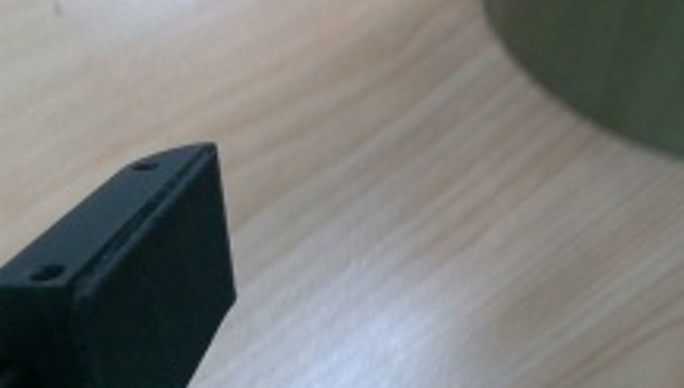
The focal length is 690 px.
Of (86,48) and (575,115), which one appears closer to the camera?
(575,115)

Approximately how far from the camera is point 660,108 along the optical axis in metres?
0.175

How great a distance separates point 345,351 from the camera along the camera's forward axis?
16.9 cm

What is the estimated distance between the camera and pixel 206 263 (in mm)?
99

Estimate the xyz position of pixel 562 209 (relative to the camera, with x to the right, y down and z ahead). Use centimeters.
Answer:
(6.1, 0.4, 18.3)

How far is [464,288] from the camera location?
174 mm

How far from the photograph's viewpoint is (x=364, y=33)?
0.227 meters

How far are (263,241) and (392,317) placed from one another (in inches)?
1.62

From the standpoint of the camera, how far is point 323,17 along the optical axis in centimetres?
23.3

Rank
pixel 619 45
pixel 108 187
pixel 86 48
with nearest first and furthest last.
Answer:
pixel 108 187 → pixel 619 45 → pixel 86 48

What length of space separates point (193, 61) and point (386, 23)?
2.46 inches

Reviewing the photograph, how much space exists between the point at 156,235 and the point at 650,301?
131 mm

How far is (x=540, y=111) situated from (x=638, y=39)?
45 millimetres

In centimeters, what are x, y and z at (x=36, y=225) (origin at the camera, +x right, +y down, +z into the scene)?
(-8.0, 0.9, 19.8)

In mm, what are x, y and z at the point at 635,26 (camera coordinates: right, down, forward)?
(72, -41, 159)

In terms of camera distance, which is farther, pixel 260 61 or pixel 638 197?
pixel 260 61

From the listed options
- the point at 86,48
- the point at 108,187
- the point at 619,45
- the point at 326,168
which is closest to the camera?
the point at 108,187

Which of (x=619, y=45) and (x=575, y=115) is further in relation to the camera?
(x=575, y=115)

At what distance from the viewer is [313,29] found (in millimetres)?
230

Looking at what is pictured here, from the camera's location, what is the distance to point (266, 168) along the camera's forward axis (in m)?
0.201

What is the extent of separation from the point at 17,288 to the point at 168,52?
170 mm

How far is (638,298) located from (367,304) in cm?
7.0

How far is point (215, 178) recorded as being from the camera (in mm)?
103
